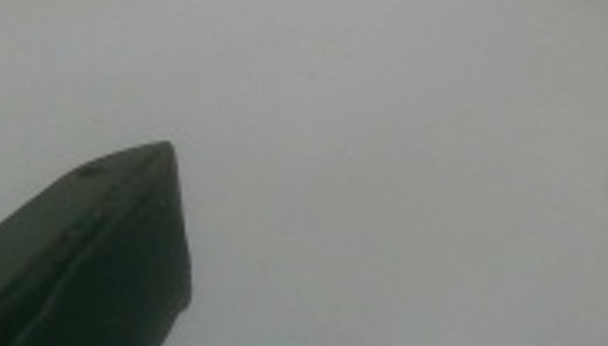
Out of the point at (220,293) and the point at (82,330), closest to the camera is the point at (82,330).
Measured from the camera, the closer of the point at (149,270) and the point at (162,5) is the point at (149,270).
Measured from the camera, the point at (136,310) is 8.0 centimeters away.
